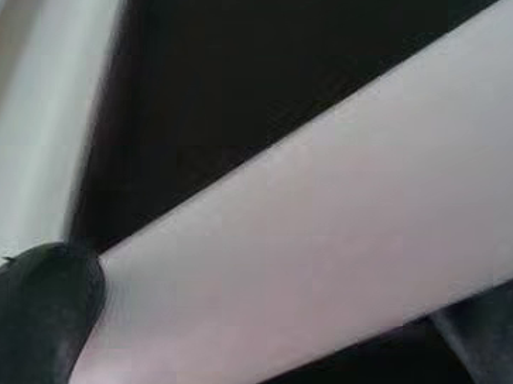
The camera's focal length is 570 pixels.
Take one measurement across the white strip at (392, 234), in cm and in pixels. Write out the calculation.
Real size ≈ 3.1 cm
Edge pixels: (318, 119), (439, 307)
Size in pixels = √((439 − 318)² + (307 − 119)²) = 224 px
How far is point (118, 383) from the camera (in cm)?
10.3
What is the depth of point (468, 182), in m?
0.07
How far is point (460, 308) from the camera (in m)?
0.08
